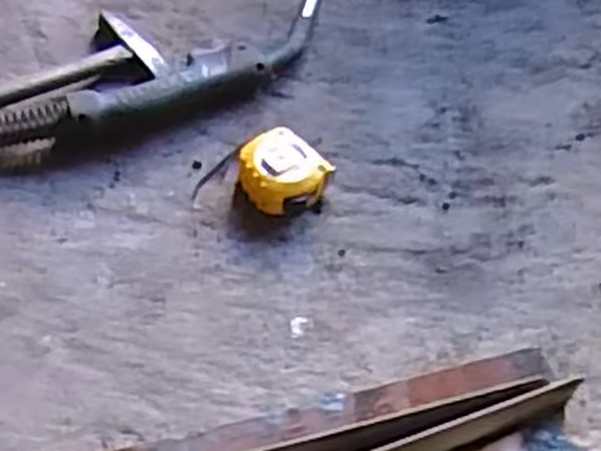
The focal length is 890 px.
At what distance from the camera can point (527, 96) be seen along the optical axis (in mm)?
823

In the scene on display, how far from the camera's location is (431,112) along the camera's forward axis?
0.782 m

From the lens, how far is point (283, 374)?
0.606 m

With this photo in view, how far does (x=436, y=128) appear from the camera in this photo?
30.62 inches

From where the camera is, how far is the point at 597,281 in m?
0.696

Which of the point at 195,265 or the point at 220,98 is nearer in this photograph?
the point at 195,265

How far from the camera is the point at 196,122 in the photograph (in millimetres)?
731

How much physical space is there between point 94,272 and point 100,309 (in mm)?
33

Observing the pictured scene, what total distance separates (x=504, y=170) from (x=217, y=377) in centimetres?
31.0

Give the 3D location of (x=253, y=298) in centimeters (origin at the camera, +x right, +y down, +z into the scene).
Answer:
(-3.4, 5.2, 63.9)

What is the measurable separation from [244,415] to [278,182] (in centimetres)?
18.0

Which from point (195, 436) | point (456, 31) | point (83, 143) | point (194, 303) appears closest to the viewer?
point (195, 436)

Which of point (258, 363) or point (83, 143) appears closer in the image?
point (258, 363)

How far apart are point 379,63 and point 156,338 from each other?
0.358 meters

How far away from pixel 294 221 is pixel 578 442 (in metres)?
0.243

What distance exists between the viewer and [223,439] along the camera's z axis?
1.840ft

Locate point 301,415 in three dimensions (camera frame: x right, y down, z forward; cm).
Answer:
(0.0, 12.1, 58.1)

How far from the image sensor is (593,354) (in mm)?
654

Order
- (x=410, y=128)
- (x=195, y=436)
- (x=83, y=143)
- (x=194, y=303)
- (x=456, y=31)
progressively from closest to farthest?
1. (x=195, y=436)
2. (x=194, y=303)
3. (x=83, y=143)
4. (x=410, y=128)
5. (x=456, y=31)

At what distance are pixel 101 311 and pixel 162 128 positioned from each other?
176 mm

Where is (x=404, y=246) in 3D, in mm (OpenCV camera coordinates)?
(77, 15, 689)

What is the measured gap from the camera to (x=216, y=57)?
75.7cm

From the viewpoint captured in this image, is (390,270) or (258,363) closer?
(258,363)
